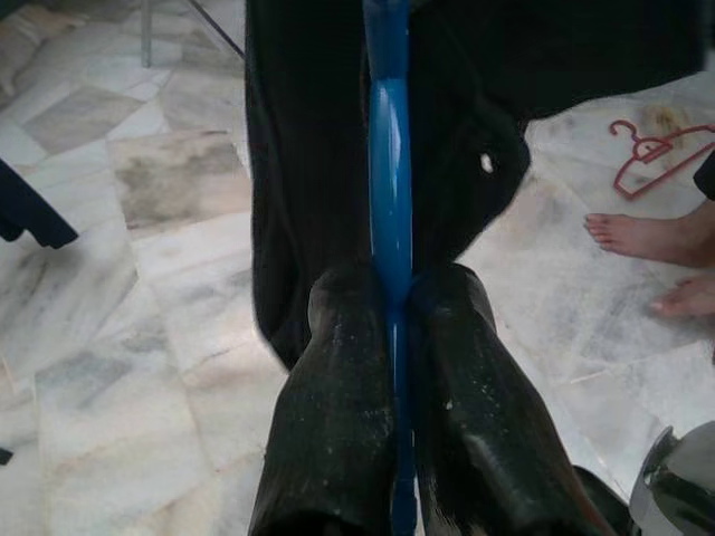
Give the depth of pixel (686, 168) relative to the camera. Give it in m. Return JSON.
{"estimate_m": 0.973}
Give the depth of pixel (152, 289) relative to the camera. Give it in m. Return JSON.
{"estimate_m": 0.929}
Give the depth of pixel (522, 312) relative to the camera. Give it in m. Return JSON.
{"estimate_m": 0.841}
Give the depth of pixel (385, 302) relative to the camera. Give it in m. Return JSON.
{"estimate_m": 0.090}
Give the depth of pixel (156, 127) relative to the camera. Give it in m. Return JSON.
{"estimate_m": 1.166}
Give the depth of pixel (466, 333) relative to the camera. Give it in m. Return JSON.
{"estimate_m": 0.069}
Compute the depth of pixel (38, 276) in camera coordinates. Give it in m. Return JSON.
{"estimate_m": 0.964}
